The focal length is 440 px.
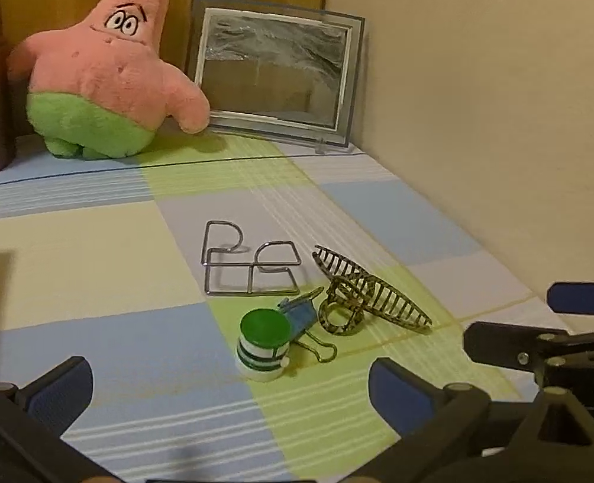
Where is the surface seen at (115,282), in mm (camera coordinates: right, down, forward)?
(-130, 30, 299)

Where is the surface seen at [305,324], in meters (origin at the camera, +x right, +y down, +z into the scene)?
(0.006, 0.054, 0.289)

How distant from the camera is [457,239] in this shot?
0.436m

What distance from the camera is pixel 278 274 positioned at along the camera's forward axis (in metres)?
0.341

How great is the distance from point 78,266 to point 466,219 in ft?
1.258

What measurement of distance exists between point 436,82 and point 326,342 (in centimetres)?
32.9

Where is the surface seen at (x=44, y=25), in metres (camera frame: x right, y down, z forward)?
(-0.291, -0.263, 0.419)

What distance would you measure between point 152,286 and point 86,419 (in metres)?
0.118

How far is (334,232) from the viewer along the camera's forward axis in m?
0.405

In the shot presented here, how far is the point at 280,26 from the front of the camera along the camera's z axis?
51.2 cm

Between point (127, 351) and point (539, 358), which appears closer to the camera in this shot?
point (539, 358)

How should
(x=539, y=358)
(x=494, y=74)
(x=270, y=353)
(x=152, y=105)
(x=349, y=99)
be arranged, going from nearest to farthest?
(x=539, y=358), (x=270, y=353), (x=494, y=74), (x=152, y=105), (x=349, y=99)

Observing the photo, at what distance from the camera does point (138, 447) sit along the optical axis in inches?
7.86

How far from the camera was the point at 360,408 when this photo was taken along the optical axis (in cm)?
24.8

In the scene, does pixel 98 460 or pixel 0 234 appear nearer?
pixel 98 460

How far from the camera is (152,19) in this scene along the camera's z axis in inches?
17.05

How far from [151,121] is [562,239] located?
16.73 inches

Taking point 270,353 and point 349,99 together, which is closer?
point 270,353

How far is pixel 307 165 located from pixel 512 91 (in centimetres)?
24.8

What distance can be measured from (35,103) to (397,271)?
0.401 metres

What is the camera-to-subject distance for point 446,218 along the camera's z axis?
469mm

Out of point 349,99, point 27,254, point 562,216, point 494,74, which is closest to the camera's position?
point 27,254

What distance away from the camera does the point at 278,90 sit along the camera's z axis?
0.536 meters
